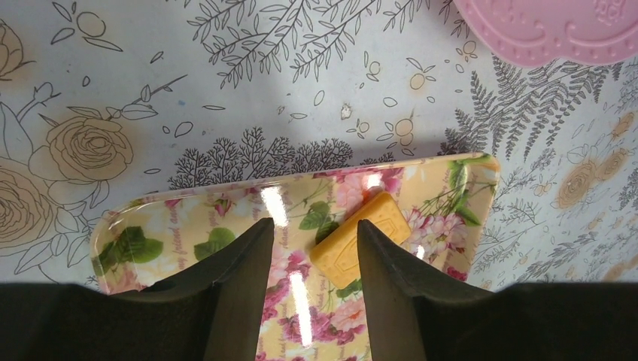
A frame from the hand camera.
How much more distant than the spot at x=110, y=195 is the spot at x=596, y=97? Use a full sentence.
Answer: How much farther the spot at x=596, y=97 is than the spot at x=110, y=195 from the camera: 9.4 cm.
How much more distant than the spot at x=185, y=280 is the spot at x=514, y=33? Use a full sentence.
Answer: How much farther the spot at x=514, y=33 is than the spot at x=185, y=280 from the camera: 7.2 cm.
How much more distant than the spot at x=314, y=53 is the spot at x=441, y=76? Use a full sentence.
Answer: How much farther the spot at x=441, y=76 is than the spot at x=314, y=53 from the camera: 3.0 cm.
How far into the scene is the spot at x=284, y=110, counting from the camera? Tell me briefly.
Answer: The depth of the spot at x=284, y=110 is 14.3 cm.
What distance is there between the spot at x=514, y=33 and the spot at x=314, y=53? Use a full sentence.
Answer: A string stretched from the spot at x=514, y=33 to the spot at x=314, y=53 would measure 9.6 cm.
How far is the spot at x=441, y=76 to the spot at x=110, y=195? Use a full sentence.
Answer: From the spot at x=441, y=76 to the spot at x=110, y=195 it is 16.3 cm.
